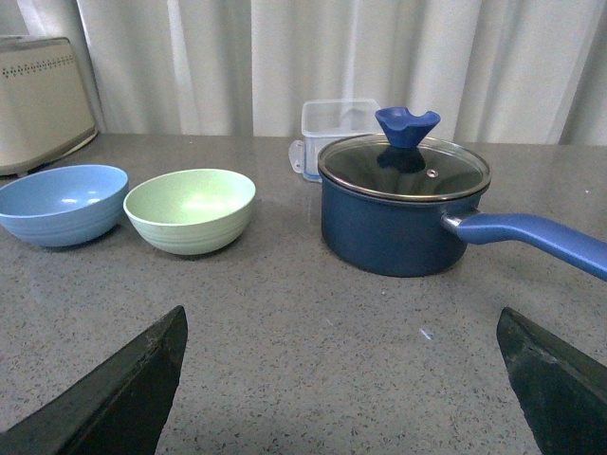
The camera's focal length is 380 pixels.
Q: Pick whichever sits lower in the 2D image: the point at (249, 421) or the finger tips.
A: the point at (249, 421)
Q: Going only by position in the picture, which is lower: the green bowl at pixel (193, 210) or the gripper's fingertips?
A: the gripper's fingertips
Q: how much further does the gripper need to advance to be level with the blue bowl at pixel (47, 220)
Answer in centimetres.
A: 23.9
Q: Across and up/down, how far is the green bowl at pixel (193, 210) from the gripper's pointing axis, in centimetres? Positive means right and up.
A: [-14.0, -13.2]
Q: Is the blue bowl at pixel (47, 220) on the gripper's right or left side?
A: left
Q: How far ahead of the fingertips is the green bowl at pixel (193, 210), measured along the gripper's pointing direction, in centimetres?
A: 32.2
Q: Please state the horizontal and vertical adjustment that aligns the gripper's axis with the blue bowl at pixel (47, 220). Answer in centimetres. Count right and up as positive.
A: [-25.4, -10.0]
